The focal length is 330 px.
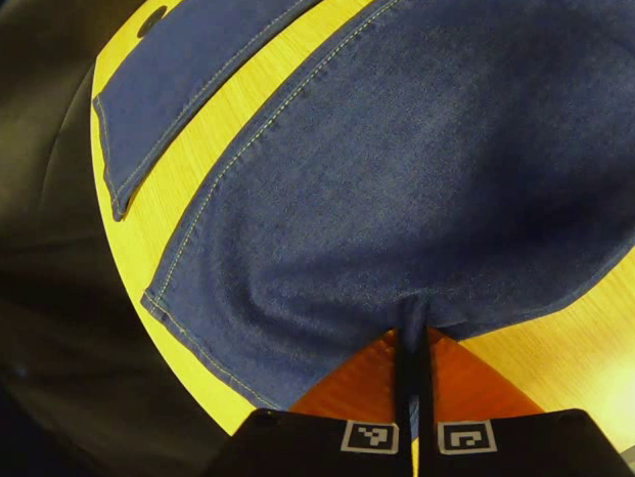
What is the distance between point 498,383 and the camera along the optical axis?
0.266 ft

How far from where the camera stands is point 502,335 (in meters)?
0.12

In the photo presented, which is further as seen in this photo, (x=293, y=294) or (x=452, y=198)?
(x=293, y=294)

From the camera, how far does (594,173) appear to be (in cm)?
9.8

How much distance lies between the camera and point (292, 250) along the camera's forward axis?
0.17 meters

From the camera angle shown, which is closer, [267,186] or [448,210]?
[448,210]

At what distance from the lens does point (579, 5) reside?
0.09m

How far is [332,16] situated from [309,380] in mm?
248

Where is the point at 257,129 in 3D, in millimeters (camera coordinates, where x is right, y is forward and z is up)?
(-38, 180, 69)

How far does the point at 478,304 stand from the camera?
0.403 ft

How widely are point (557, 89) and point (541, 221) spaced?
72mm

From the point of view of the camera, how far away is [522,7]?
10.6 centimetres

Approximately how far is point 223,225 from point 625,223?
20.6 centimetres

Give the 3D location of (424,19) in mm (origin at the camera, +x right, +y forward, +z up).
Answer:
(48, 132, 133)

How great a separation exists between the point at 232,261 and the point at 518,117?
0.17 metres

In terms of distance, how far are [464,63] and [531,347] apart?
15.6 centimetres

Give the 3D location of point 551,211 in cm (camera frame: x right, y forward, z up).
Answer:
(9.5, 10.9, 1.1)

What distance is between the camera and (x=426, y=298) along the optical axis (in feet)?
0.44

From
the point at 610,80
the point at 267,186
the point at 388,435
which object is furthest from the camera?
the point at 267,186

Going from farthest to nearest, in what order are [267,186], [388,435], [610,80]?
1. [267,186]
2. [610,80]
3. [388,435]

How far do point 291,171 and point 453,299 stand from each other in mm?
105

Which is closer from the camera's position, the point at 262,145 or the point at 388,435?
the point at 388,435

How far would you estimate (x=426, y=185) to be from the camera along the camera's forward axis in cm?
13.3
